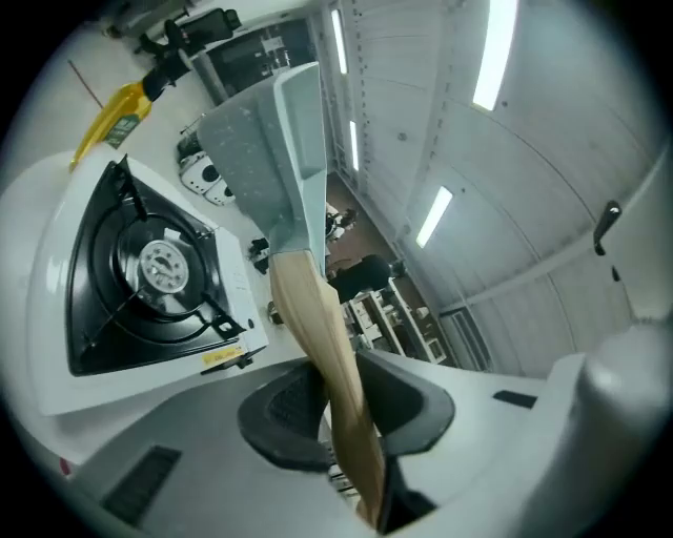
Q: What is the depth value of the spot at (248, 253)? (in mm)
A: About 1929 mm.
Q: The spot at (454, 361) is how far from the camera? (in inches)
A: That's 102.0 in.
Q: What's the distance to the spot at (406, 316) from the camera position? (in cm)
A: Around 267.1 cm.
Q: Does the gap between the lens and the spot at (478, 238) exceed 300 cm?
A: No.
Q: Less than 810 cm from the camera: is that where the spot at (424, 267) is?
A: Yes.
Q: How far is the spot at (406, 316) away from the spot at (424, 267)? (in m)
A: 1.393 m or so.
